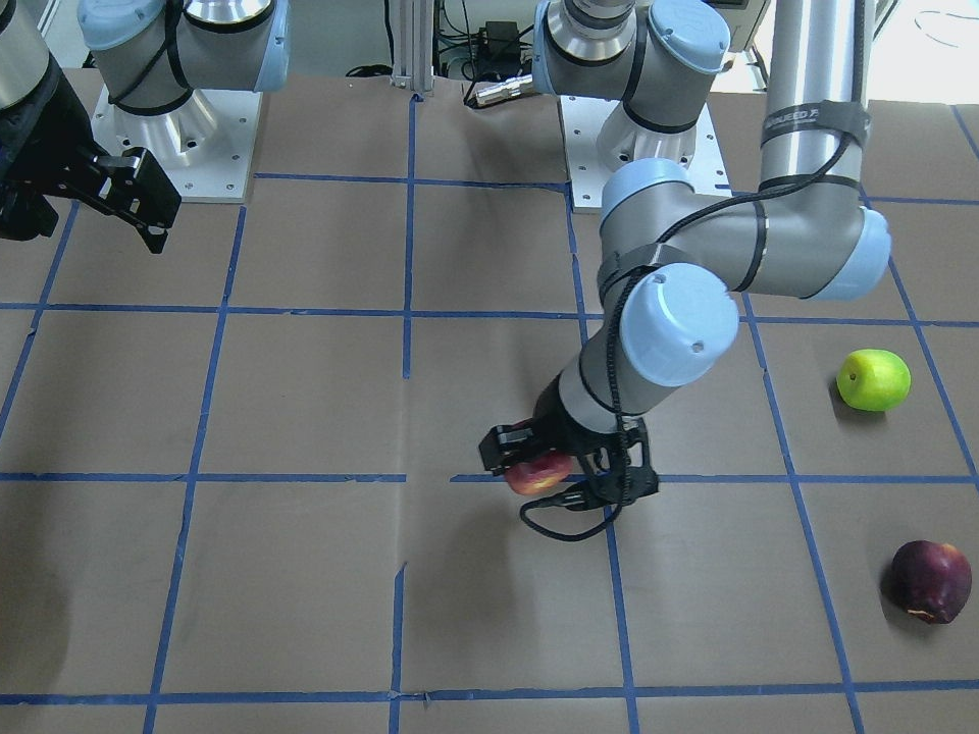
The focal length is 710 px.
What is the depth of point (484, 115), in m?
1.160
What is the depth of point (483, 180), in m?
1.100
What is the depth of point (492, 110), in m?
1.165
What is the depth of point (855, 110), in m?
0.537
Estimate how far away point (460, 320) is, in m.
0.969
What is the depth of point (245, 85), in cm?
95.0
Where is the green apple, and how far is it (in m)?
(872, 379), 0.869 m
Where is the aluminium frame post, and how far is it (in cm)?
(413, 20), 108.8 cm
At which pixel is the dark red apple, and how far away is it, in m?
(931, 580), 0.758 m
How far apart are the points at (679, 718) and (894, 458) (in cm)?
44.0
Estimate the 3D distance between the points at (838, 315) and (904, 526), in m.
0.302
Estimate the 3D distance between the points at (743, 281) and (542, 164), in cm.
62.7
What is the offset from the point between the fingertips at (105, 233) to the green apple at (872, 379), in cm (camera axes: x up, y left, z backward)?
-12.2, -79.2, -29.0
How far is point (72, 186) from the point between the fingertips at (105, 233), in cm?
9.2
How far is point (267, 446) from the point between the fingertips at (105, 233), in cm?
35.7
